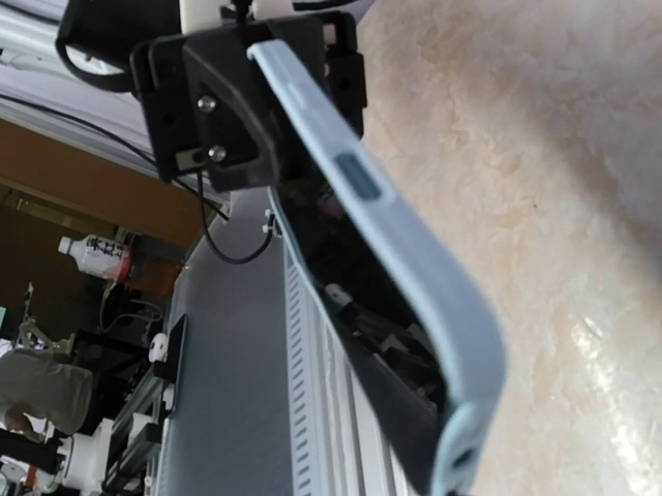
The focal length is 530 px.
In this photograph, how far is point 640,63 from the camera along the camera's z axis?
247mm

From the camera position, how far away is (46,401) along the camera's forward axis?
2382mm

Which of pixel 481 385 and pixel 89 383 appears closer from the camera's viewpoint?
pixel 481 385

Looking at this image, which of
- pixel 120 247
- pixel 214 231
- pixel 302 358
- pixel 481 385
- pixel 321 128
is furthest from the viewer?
pixel 120 247

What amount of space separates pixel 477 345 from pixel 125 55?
0.835 ft

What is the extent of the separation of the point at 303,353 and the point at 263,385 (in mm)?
77

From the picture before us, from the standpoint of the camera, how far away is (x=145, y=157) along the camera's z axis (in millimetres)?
753

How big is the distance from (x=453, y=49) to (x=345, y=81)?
8.67 inches

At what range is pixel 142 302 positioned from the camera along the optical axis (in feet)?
10.061

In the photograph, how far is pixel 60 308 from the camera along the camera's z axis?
4664mm

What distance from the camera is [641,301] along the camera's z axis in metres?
0.211

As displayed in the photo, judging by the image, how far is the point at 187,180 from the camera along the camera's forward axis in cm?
80.2

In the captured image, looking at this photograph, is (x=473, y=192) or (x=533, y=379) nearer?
(x=533, y=379)

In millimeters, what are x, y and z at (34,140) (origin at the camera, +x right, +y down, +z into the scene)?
(-850, -316, 1407)

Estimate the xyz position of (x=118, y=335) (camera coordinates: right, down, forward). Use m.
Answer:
(-1.415, 0.594, 3.437)

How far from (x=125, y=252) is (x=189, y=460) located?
46.2cm

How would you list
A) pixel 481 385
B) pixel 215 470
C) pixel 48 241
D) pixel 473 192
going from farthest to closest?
1. pixel 48 241
2. pixel 215 470
3. pixel 473 192
4. pixel 481 385

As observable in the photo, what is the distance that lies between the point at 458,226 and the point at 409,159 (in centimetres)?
10.1

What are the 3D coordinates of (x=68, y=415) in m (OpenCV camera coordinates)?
(-1.319, 0.861, 2.479)

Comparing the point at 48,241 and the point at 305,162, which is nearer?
the point at 305,162

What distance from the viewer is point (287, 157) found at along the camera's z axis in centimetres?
16.1

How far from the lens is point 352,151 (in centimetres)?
11.4

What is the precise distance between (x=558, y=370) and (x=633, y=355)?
1.59 inches
